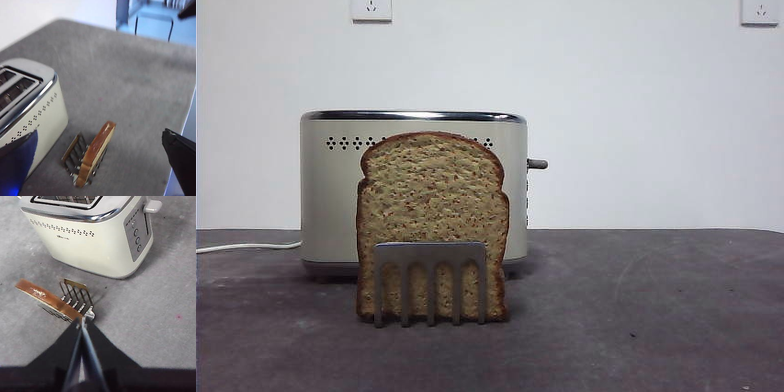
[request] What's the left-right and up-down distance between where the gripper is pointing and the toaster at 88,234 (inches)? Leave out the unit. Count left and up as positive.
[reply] [-0.4, 0.0]
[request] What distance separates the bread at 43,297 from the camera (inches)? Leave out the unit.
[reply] 13.7
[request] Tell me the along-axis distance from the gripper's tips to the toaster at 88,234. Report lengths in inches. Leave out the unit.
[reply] 11.6
